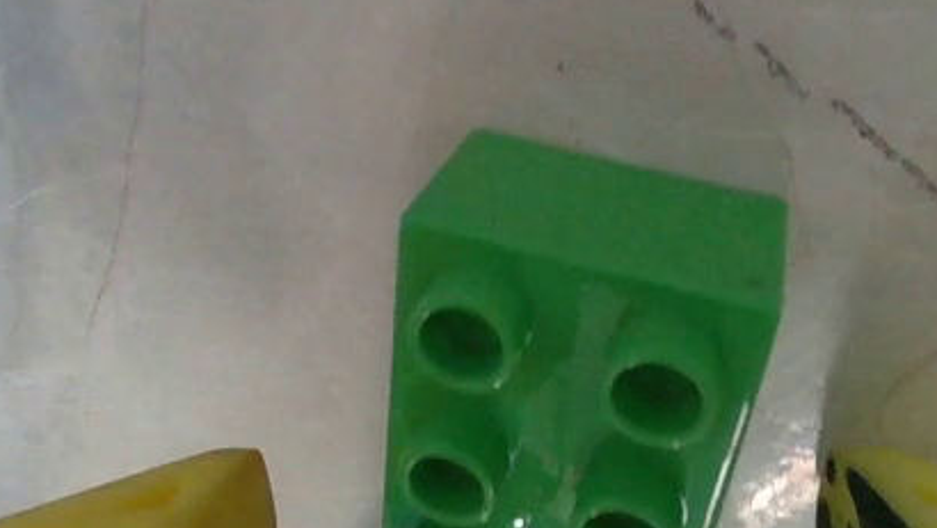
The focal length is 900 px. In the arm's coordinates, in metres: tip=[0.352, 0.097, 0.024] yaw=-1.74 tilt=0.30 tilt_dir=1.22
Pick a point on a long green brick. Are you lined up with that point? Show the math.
Long green brick: pixel (586, 405)
Spot straight below the gripper: (543, 494)
Gap right in the picture ≈ 0.006 m
Gap up in the picture ≈ 0.019 m
Picture right, in the arm's axes = (cos(yaw), sin(yaw)) = (cos(-1.74), sin(-1.74)) = (-0.168, -0.986)
Picture up, in the arm's axes = (-sin(yaw), cos(yaw)) = (0.986, -0.168)
Move = gap right · picture right + gap up · picture up = 0.006 · (-0.168, -0.986) + 0.019 · (0.986, -0.168) = (0.018, -0.009) m
Goal = tip + move = (0.352, 0.097) + (0.018, -0.009) = (0.370, 0.088) m
Distance to move = √(0.018² + (-0.009)²) = 0.02012 m
Lined up (within 0.02 m)? 0.02012 ≥ 0.02, so no
